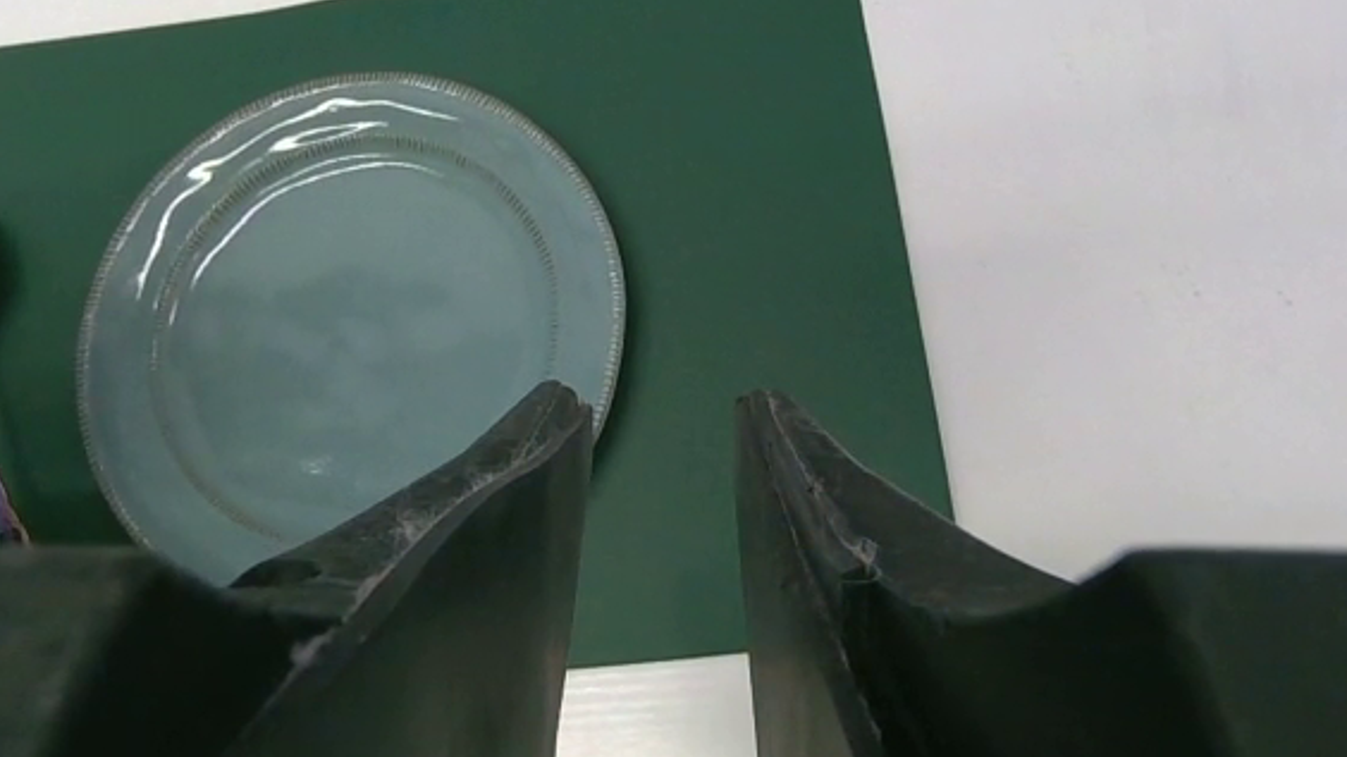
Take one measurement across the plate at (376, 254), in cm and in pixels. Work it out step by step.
Real span: about 22.0 cm
Edges: (78, 408), (596, 197)
Apparent span = sqrt((596 - 78)^2 + (408 - 197)^2) = 559 px
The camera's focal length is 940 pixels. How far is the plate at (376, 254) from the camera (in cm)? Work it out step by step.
Depth = focal length * real span / apparent span = 940 * 22.0 / 559 = 37.0 cm
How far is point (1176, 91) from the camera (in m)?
0.39
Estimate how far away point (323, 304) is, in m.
0.38
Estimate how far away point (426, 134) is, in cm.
39.4
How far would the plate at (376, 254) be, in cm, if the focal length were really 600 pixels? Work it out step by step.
Depth = focal length * real span / apparent span = 600 * 22.0 / 559 = 23.6 cm
